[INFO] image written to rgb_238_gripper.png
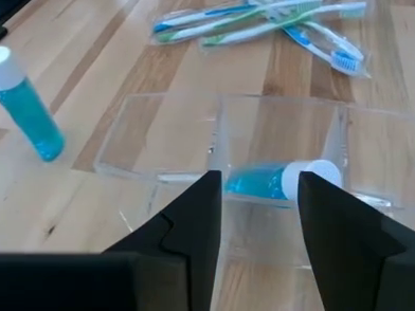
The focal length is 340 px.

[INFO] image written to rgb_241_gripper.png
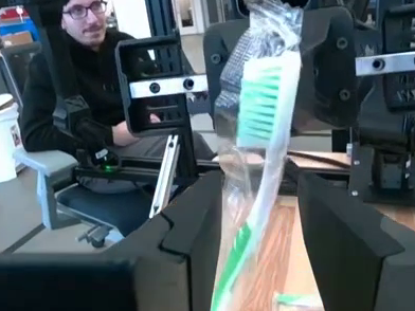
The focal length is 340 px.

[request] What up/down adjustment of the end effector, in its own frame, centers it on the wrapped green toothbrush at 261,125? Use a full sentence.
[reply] In the gripper's frame, the wrapped green toothbrush at 261,125 sits relative to its pointing line, up or down, at 1.8 centimeters up.
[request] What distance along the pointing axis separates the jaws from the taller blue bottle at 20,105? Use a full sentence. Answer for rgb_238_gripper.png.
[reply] Along the tool axis, the taller blue bottle at 20,105 sits beyond the tool tip by 12.8 centimeters.
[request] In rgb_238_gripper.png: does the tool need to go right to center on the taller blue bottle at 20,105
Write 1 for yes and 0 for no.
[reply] 0
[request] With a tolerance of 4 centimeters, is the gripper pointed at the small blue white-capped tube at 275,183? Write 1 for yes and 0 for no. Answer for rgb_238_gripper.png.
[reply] 1
